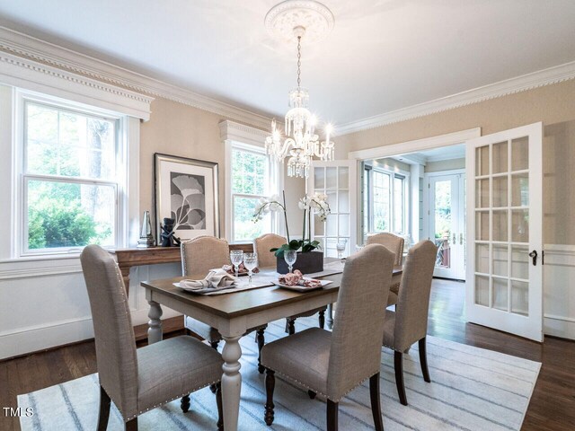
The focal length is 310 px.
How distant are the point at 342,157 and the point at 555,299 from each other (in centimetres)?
309

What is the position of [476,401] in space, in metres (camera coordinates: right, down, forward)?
(1.20, 1.18, 1.96)

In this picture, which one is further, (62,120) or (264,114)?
(264,114)

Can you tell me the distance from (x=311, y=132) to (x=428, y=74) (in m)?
1.56

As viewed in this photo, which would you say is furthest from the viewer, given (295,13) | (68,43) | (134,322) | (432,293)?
(432,293)

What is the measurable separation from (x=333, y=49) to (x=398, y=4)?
66 cm

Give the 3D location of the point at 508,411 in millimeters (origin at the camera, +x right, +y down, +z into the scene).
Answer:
(1326, 1180, 1857)

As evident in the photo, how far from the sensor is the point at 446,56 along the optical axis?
2771 mm

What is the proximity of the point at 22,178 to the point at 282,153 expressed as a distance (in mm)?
2224

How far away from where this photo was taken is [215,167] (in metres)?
3.86

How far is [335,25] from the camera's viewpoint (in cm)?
232

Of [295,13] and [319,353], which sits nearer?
[319,353]

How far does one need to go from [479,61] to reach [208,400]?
3.60 m

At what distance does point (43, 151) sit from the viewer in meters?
2.77

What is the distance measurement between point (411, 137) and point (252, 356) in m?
3.35

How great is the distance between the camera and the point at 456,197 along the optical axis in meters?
6.33

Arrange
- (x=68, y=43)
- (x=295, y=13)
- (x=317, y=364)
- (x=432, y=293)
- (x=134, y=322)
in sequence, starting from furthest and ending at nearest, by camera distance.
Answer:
(x=432, y=293) → (x=134, y=322) → (x=68, y=43) → (x=295, y=13) → (x=317, y=364)

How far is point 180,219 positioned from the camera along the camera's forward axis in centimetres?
350

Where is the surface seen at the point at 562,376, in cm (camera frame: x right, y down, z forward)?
(204, 119, 229)

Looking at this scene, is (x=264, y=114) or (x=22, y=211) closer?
(x=22, y=211)

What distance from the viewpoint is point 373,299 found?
151cm

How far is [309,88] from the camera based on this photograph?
3.46 meters

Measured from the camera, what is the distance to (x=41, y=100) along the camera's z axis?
275 centimetres
